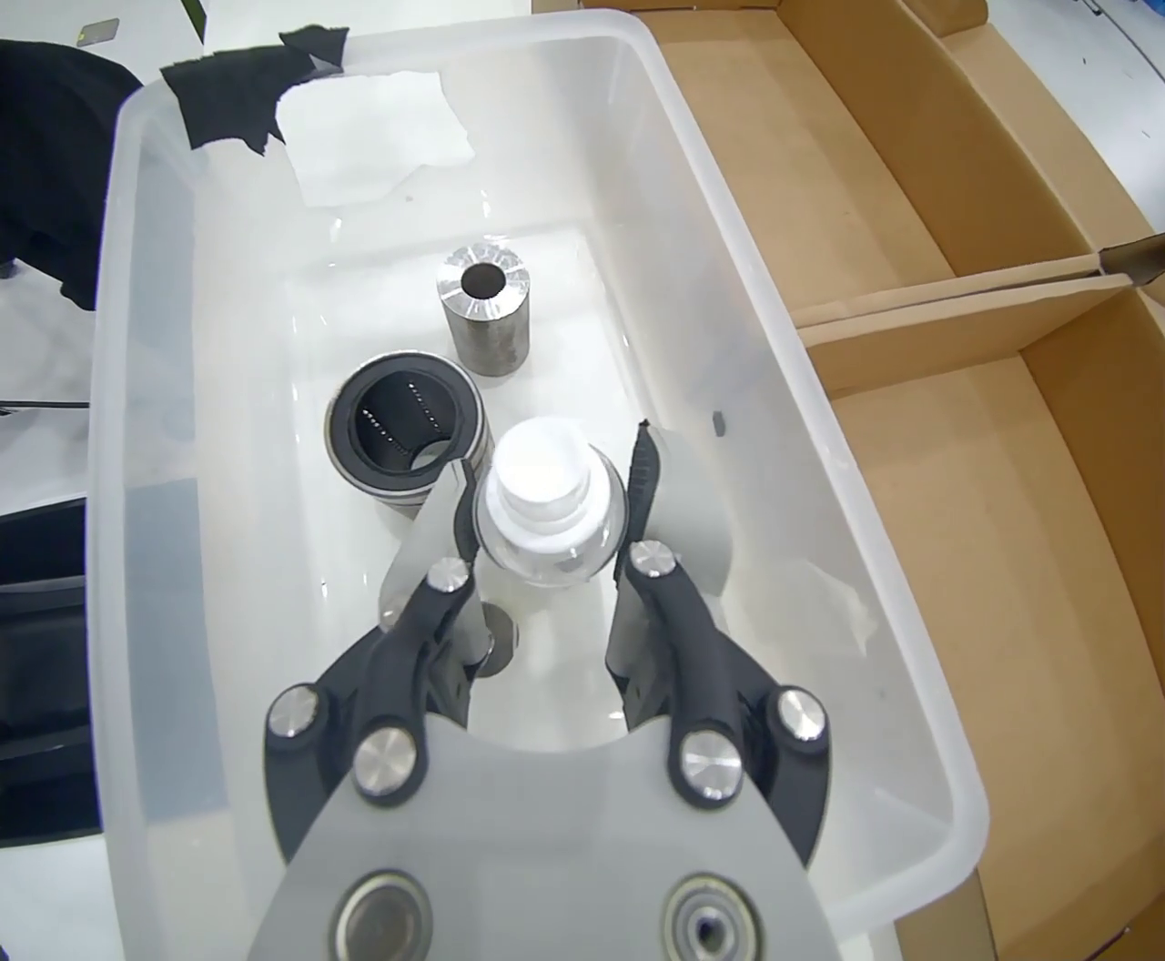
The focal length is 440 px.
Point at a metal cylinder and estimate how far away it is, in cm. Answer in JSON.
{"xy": [483, 281], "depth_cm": 18.2}
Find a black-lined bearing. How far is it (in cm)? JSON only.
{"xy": [410, 411], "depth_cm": 16.8}
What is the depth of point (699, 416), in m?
0.181
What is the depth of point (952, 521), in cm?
21.2
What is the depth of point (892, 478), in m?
0.217
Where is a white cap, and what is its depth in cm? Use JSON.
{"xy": [548, 485], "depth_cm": 8.8}
